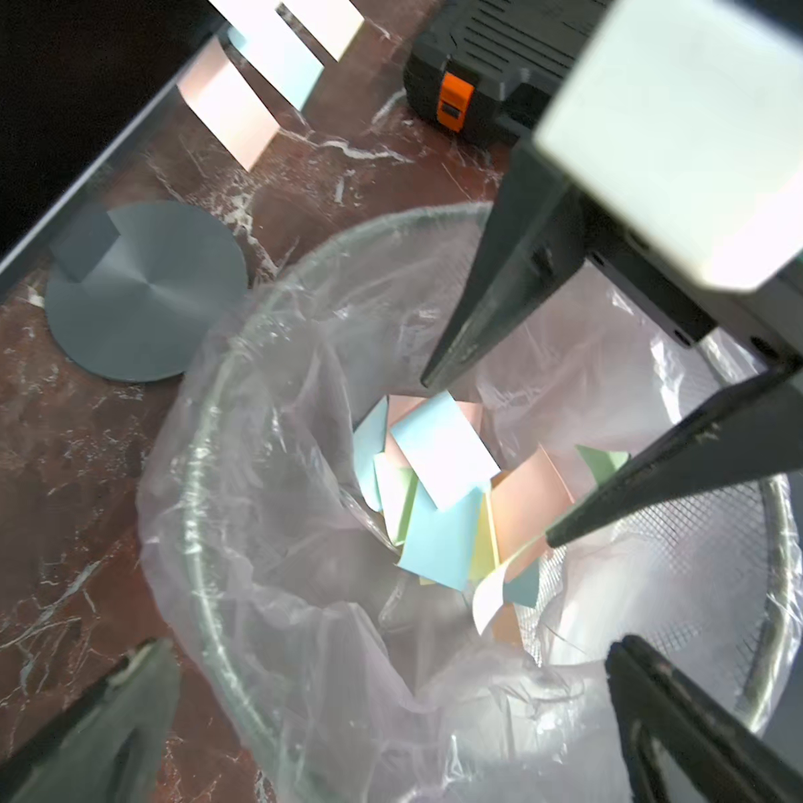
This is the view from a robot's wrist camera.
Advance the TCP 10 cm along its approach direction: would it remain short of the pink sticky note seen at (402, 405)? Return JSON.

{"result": true}

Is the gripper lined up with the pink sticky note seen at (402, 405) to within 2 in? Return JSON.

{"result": false}

